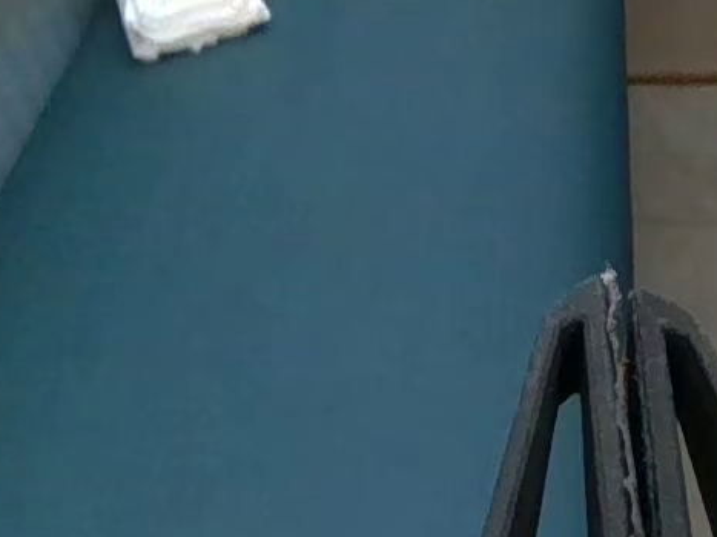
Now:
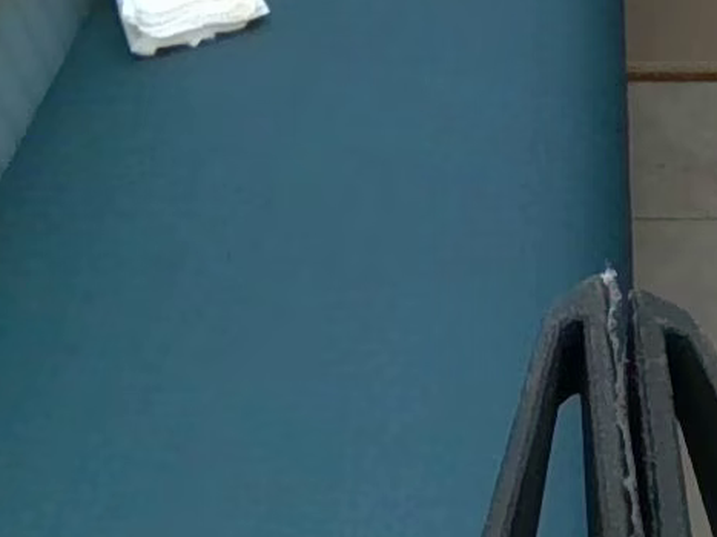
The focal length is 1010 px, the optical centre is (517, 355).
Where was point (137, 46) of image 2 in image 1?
[139, 51]
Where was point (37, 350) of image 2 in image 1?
[40, 354]
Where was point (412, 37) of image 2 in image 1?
[413, 41]
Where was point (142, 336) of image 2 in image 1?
[144, 340]
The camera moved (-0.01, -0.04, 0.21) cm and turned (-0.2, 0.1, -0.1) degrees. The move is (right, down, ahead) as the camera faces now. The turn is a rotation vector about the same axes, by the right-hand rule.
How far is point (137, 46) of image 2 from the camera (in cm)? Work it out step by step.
Match in image 1: (139, 51)
Lens distortion: small
Without the rotation = (139, 51) rotated by (0.2, -0.1, 0.1) degrees = (137, 46)
Disparity in x = 137 - 137 = 0 px, too small to triangulate
Estimated depth ≈ 92.5 cm
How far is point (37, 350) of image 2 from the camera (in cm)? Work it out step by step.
Match in image 1: (40, 354)
Lens distortion: small
Without the rotation = (40, 354) rotated by (0.2, -0.1, 0.1) degrees = (38, 350)
Disparity in x = 38 - 37 = 1 px, too small to triangulate
Estimated depth ≈ 72.9 cm
